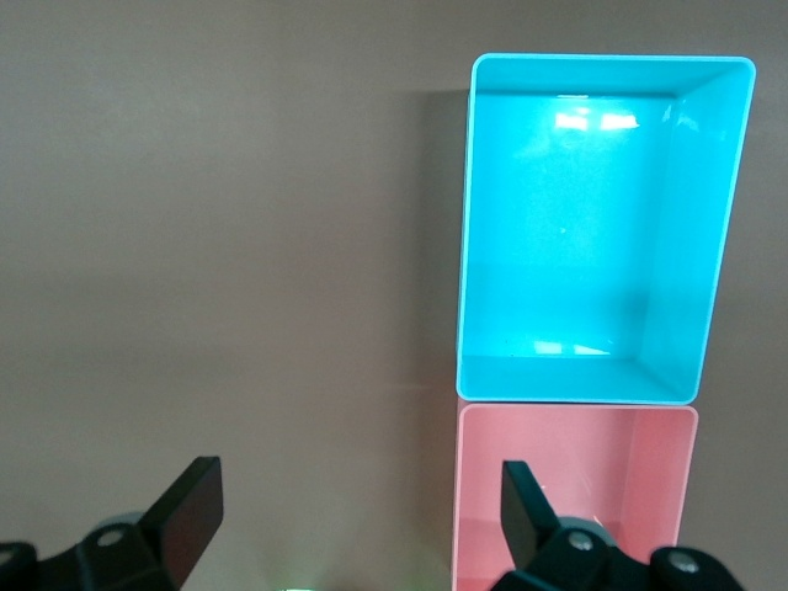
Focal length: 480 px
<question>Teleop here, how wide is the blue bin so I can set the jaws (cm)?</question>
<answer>24.8 cm</answer>
